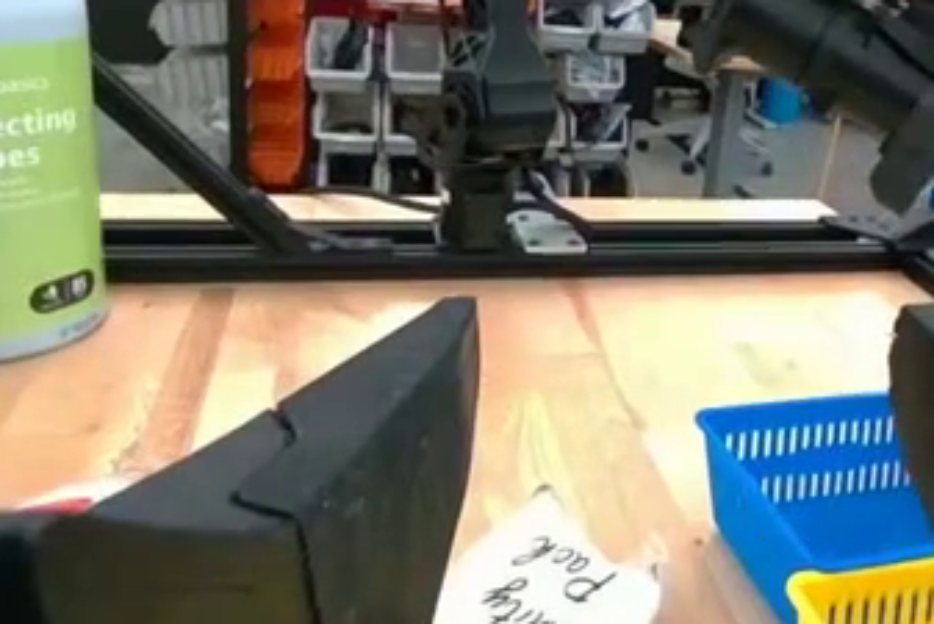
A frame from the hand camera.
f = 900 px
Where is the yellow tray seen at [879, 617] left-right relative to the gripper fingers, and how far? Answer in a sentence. The horizontal offset in the image from the tool tip to the yellow tray seen at [879, 617] is 9.6 centimeters right.
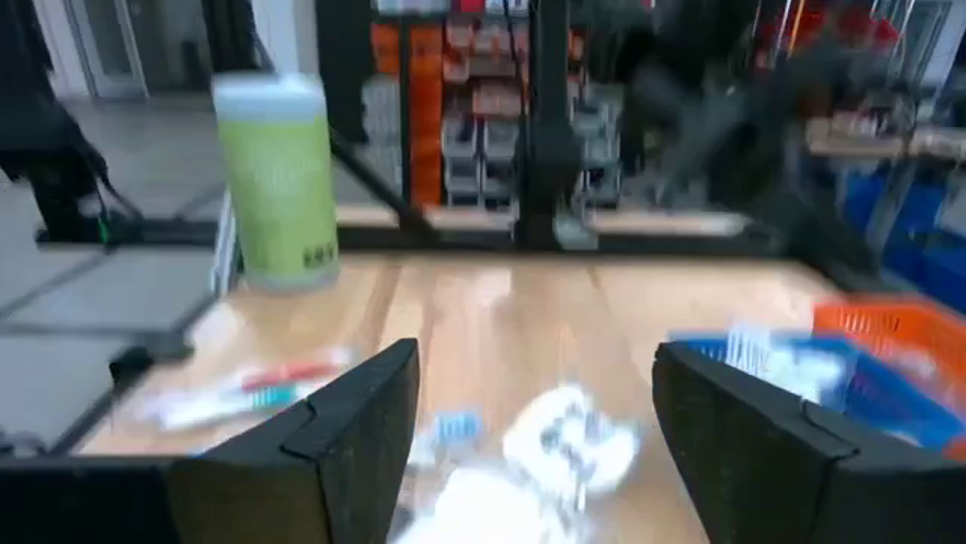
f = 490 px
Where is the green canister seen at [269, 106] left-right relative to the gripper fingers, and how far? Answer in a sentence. The horizontal offset in the image from the tool tip to the green canister seen at [269, 106] is 21.5 centimeters left.
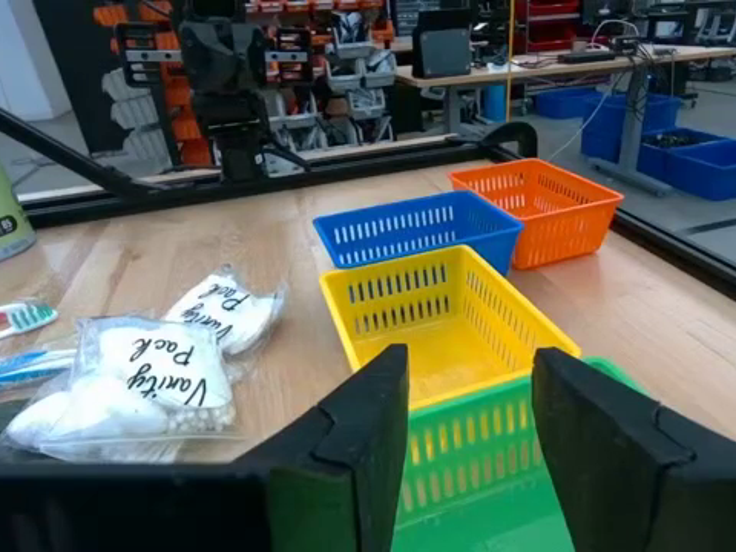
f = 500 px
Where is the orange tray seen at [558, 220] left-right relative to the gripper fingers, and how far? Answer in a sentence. The horizontal offset in the image from the tool tip to the orange tray seen at [558, 220] is 10.8 centimeters right.
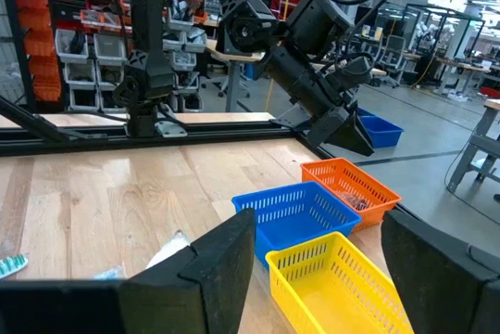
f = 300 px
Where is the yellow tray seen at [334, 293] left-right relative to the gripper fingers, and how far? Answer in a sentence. The horizontal offset in the image from the tool tip to the yellow tray seen at [334, 293] is 4.7 centimeters right.
